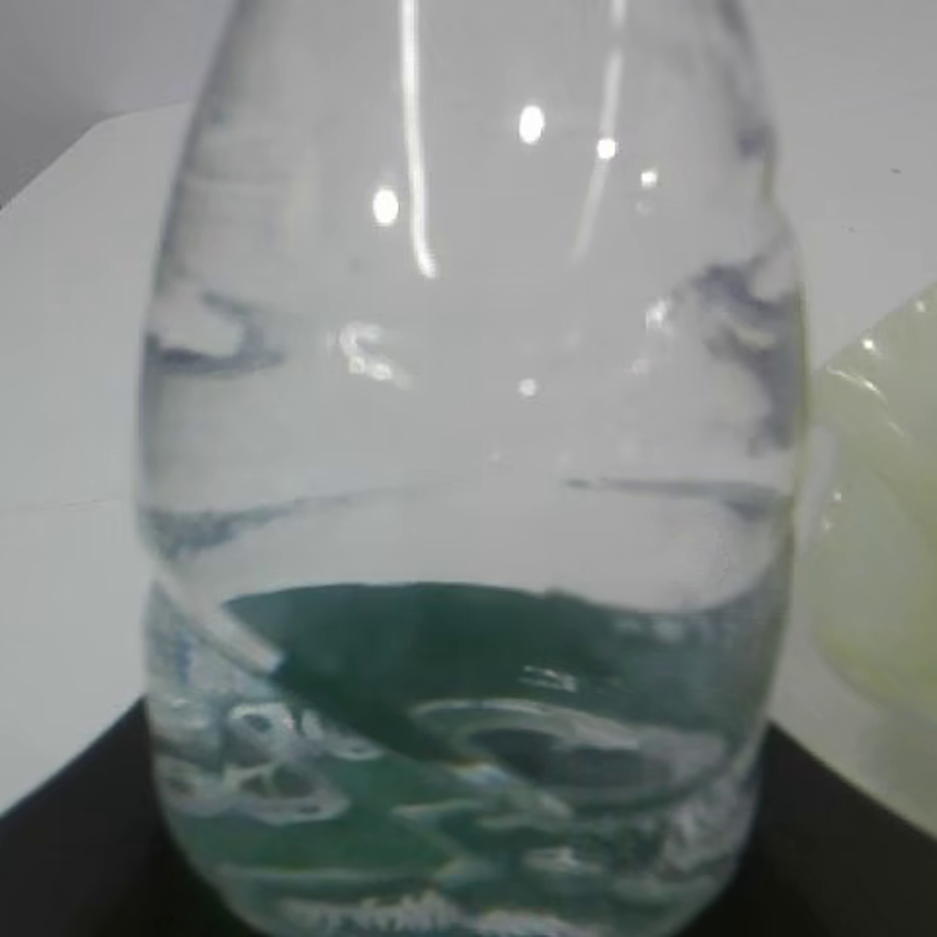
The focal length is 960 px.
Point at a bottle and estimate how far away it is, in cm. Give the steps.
Location: (578, 414)
Edges: (139, 468), (797, 468)
Apparent size = 797 - 139 = 658 px
True size: about 21.7 cm
Distance from the camera = focal length * true size / apparent size = 960 * 21.7 / 658 = 31.7 cm
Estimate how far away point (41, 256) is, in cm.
55.0
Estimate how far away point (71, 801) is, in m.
0.080
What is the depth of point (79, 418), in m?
0.379
